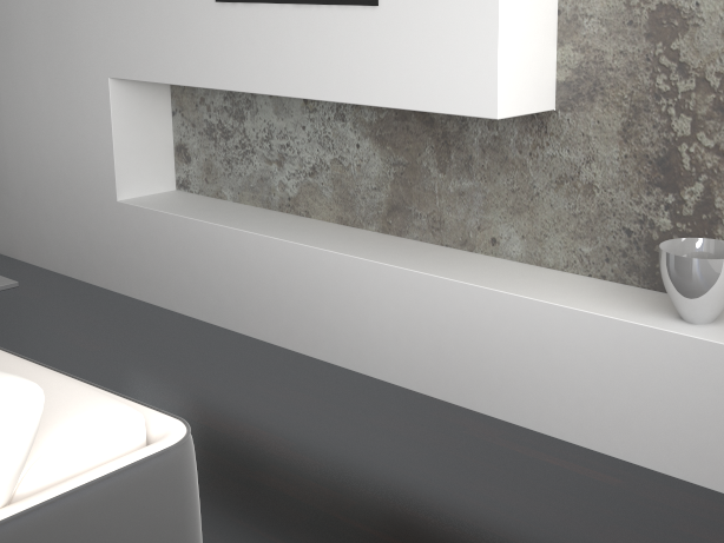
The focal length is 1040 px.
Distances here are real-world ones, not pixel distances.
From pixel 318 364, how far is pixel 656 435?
1.22 metres

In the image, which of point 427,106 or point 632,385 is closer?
point 632,385

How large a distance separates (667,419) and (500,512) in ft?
1.65

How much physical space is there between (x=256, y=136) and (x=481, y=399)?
1.46 meters

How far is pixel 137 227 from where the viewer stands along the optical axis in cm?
410

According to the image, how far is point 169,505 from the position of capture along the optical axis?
54.4 inches

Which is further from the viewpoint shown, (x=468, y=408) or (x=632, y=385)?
(x=468, y=408)

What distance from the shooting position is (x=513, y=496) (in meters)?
2.58

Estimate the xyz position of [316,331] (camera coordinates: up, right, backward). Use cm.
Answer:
(-20, -15, -350)

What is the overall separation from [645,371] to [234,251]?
1628mm

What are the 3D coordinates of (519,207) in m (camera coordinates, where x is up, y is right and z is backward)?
(0.19, 0.48, -3.15)

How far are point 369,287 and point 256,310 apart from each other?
0.58 metres

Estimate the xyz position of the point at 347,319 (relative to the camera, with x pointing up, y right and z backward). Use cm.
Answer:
(-15, -5, -338)

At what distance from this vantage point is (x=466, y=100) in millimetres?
2848

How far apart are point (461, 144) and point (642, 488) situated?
1.21m

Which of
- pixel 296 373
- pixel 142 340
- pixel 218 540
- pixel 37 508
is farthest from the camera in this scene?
pixel 142 340

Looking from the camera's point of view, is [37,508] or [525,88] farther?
[525,88]

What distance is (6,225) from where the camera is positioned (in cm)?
483

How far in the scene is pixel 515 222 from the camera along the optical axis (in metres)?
3.17

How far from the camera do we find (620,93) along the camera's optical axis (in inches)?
111

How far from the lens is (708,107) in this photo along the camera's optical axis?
2651 millimetres

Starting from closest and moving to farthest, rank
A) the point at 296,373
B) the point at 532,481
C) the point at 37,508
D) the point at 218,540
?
1. the point at 37,508
2. the point at 218,540
3. the point at 532,481
4. the point at 296,373

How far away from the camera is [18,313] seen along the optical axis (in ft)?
13.3
